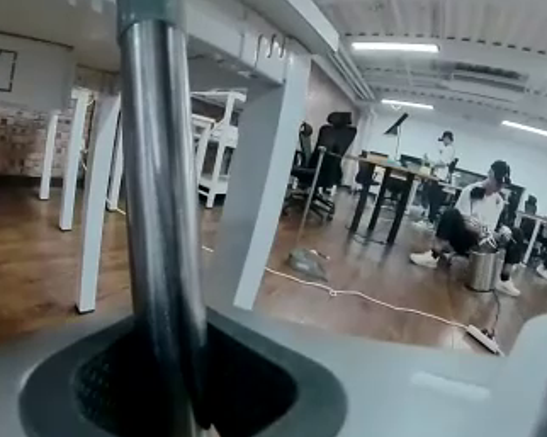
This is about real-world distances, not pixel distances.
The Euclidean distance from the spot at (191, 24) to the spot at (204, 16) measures 0.6 inches.
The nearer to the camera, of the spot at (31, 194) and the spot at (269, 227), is the spot at (269, 227).
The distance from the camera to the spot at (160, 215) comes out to 2.5 inches.
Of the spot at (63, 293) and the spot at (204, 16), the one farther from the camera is the spot at (63, 293).
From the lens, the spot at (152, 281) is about 2.6 inches away.
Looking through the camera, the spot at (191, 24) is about 5.6 inches away.
